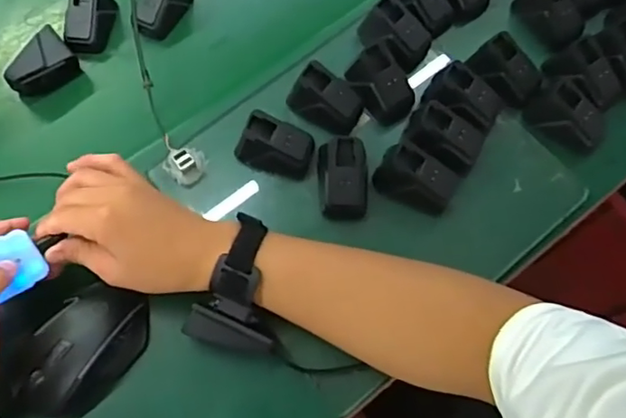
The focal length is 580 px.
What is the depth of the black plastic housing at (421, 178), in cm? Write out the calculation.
Endpoints: (382, 158), (452, 198)
True size ≈ 7.0 cm
Size in pixels = √((452 - 382)² + (198 - 158)²) = 81 px
Distance from the camera = focal length × true size / size in pixels = 580 × 7.0 / 81 = 50.1 cm
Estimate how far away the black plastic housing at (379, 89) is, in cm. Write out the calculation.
Endpoints: (360, 53), (405, 117)
True size ≈ 7.3 cm
Size in pixels = √((405 - 360)² + (117 - 53)²) = 78 px
Distance from the camera = focal length × true size / size in pixels = 580 × 7.3 / 78 = 54.3 cm
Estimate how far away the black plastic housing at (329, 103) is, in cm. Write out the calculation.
Endpoints: (296, 80), (358, 122)
True size ≈ 6.9 cm
Size in pixels = √((358 - 296)² + (122 - 80)²) = 75 px
Distance from the camera = focal length × true size / size in pixels = 580 × 6.9 / 75 = 53.4 cm
